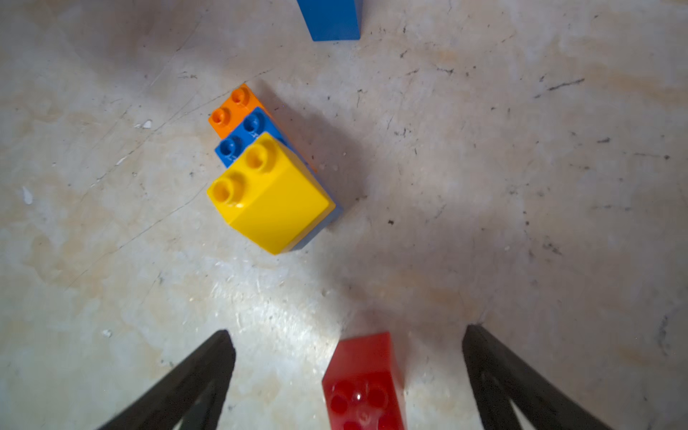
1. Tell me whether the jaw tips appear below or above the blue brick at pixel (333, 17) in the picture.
below
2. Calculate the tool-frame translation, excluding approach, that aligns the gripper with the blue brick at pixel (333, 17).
0.9 cm left / 12.0 cm up
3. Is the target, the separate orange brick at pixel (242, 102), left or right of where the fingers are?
left
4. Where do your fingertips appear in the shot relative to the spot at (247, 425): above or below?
above
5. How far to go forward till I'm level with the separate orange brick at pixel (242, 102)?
9.2 cm
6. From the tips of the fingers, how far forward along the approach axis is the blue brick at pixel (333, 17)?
11.3 cm
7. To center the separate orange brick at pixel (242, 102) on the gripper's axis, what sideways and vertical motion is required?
6.3 cm left / 7.8 cm up
